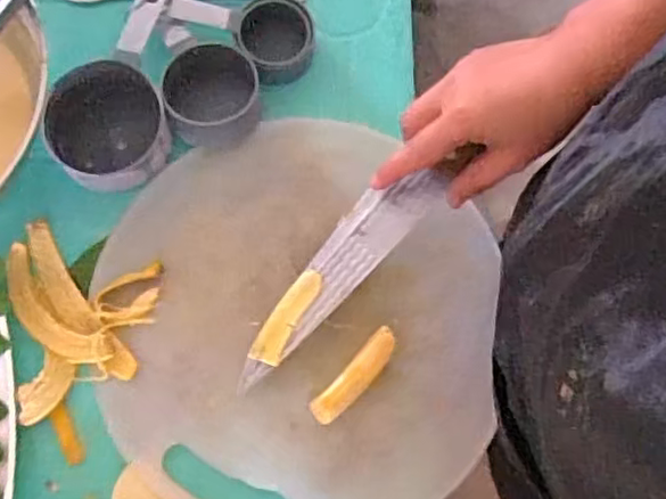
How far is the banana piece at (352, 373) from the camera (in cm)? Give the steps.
Opposite edges: (394, 336), (316, 422)
True size ≈ 7.9 cm
Size in the image = √((394 - 316)² + (422 - 336)²) = 116 px
Focal length ≈ 730 px
Distance = focal length · true size / size in the image = 730 · 7.9 / 116 = 49.7 cm
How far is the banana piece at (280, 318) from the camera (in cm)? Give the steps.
Opposite edges: (312, 270), (259, 365)
True size ≈ 7.4 cm
Size in the image = √((312 - 259)² + (365 - 270)²) = 109 px
Distance = focal length · true size / size in the image = 730 · 7.4 / 109 = 49.6 cm
